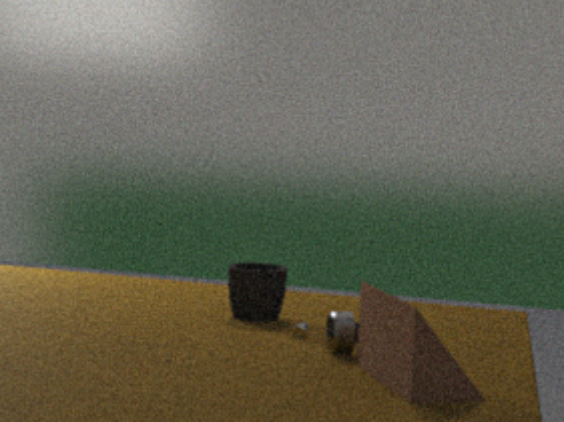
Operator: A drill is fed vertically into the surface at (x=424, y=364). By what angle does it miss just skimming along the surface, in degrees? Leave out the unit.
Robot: 0
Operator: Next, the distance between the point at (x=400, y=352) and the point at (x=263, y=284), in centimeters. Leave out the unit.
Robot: 20
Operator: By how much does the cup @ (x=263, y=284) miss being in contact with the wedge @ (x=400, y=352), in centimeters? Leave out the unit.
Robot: 13
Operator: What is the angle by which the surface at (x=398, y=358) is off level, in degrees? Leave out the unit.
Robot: 90
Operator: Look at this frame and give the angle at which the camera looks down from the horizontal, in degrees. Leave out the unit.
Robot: 6
